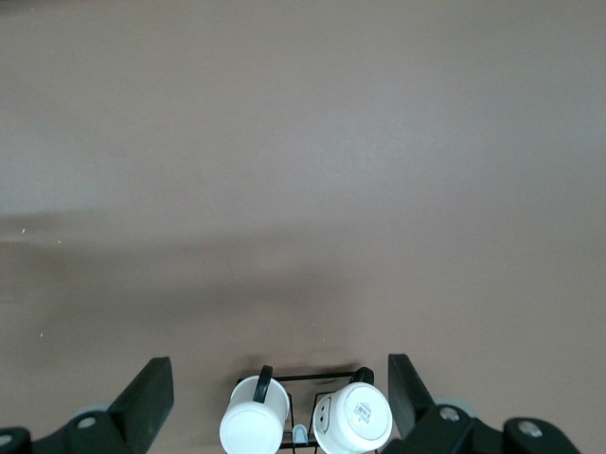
less depth (pixel (394,374) vs pixel (200,263)): pixel (394,374)
farther from camera (pixel (343,393) vs pixel (340,284)): pixel (340,284)
pixel (436,323) depth (millimeters): 629
3D dist pixel (340,284) to pixel (400,158) (millimeters): 231
distance from camera to pixel (400,158) (millimeters): 595
